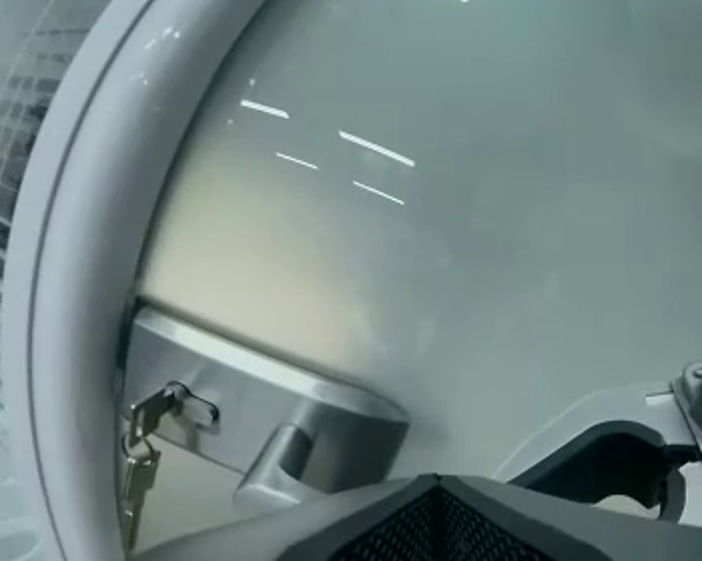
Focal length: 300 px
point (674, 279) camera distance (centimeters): 13.3
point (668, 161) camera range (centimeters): 13.0
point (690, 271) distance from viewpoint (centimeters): 12.9
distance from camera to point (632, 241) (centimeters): 13.9
